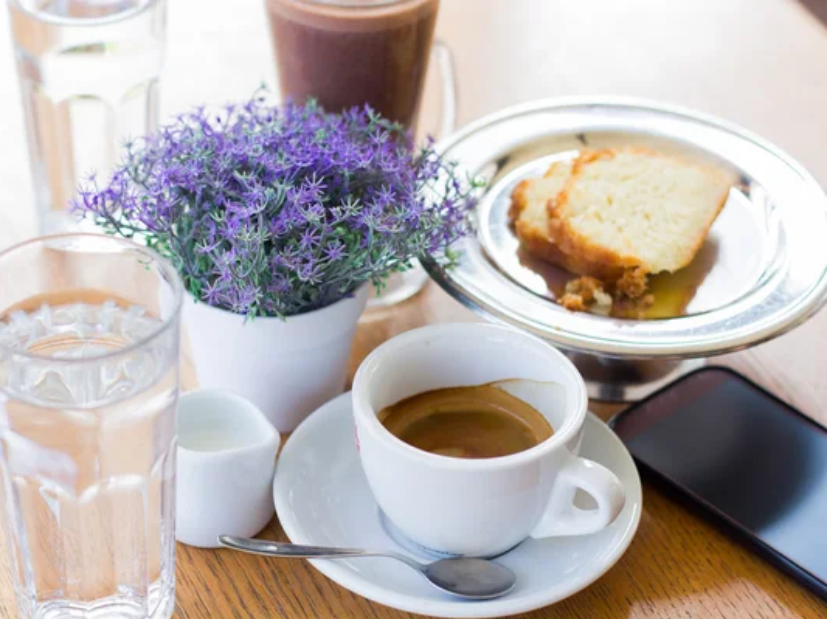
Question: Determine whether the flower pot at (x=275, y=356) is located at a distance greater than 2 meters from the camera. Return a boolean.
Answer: false

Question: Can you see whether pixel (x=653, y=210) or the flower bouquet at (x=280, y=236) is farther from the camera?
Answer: pixel (x=653, y=210)

